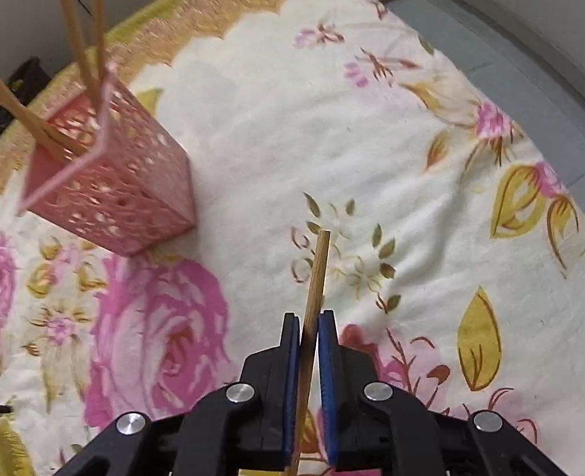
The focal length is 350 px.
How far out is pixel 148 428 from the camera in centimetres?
6.6

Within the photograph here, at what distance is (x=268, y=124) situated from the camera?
0.249 m

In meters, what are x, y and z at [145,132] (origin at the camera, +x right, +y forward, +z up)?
(-0.090, 0.196, 0.064)

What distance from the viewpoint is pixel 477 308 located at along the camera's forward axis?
0.160 m

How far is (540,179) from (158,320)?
0.257 m

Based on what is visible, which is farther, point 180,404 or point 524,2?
point 524,2

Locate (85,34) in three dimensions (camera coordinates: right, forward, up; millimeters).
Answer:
(-605, 764, 584)

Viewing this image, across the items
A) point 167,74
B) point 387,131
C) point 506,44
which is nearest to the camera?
point 387,131

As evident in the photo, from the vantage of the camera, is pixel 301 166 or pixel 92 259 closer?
pixel 301 166

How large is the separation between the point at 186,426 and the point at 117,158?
138 mm

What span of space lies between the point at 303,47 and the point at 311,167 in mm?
126

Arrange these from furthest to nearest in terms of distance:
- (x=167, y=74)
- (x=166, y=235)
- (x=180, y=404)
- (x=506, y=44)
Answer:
(x=506, y=44) > (x=167, y=74) > (x=166, y=235) > (x=180, y=404)

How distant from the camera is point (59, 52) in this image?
2.497 ft

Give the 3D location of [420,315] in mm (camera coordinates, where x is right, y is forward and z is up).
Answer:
(66, 169, -40)

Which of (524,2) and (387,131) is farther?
(524,2)

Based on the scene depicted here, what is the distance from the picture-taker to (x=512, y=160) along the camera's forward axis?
181 millimetres

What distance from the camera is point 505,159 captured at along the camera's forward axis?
18.2cm

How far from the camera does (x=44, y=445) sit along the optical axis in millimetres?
208

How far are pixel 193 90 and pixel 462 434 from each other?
0.316m

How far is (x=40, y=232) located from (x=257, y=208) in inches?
9.72

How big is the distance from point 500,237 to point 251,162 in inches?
6.58

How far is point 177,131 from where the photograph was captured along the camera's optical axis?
0.277m

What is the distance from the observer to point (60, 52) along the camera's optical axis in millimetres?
763
